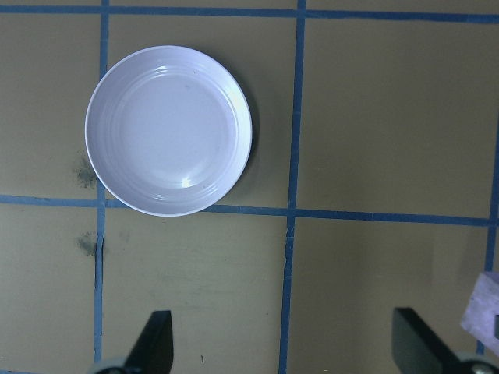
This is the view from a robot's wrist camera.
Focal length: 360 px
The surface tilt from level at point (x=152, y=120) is 4 degrees.
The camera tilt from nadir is 5 degrees.
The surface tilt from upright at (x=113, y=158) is 61 degrees.
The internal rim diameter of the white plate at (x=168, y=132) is 19 cm.
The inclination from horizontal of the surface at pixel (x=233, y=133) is 24 degrees.
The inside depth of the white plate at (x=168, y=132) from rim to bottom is 2 cm.
